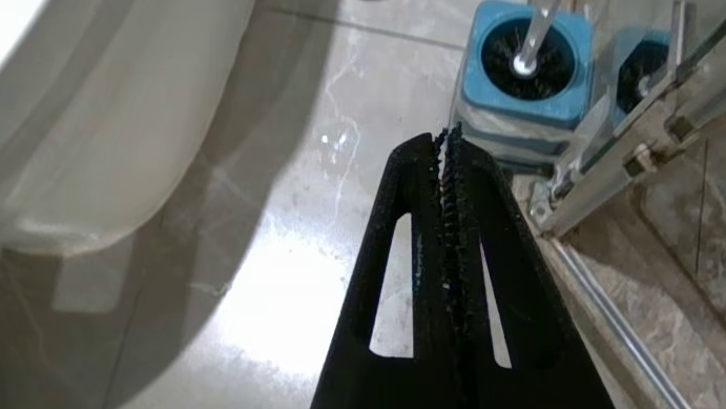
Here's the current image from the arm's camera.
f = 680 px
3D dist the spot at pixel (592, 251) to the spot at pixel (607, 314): 5.7 cm
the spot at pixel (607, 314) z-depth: 60.0 cm
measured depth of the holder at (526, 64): 54.4 cm
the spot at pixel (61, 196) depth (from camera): 52.9 cm
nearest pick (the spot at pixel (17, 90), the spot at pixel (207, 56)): The spot at pixel (17, 90)
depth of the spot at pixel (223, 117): 68.0 cm
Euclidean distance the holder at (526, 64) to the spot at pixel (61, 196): 38.2 cm
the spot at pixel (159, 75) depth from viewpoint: 58.2 cm
